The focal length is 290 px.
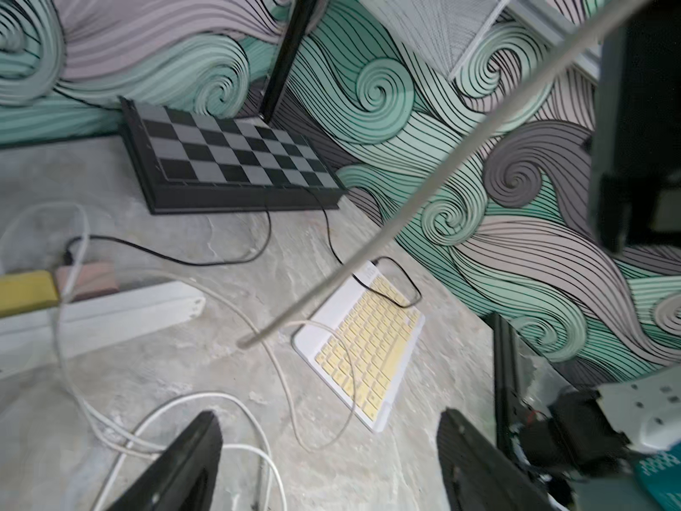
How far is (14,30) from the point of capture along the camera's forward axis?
284 millimetres

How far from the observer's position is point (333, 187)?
57.2 cm

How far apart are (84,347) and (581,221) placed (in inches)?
30.60

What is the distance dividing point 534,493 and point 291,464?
0.877 feet

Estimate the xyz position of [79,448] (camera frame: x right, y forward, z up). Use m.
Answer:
(-0.194, 0.201, -0.134)

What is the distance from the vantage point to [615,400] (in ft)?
1.189

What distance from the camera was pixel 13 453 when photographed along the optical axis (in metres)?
0.182

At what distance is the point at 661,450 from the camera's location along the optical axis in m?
0.331

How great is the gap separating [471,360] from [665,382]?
244mm

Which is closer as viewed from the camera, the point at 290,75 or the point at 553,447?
the point at 553,447

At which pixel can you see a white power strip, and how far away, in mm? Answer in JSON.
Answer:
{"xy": [115, 319], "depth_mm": 234}

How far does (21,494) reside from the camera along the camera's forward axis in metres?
0.174

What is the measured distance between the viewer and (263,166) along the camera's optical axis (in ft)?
1.579

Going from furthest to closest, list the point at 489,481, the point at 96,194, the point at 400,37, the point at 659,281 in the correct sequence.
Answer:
the point at 659,281
the point at 400,37
the point at 96,194
the point at 489,481

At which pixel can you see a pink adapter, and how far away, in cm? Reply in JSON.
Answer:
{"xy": [92, 276], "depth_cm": 25.1}

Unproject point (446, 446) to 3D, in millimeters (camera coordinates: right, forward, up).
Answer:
(32, 89, -55)

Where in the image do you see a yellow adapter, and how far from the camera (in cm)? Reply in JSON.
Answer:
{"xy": [18, 292], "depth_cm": 21.4}

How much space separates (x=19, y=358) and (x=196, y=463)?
0.773ft

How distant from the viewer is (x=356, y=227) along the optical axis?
60.5 centimetres

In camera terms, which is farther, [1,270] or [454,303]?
[454,303]

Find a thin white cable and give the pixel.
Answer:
(494, 120)
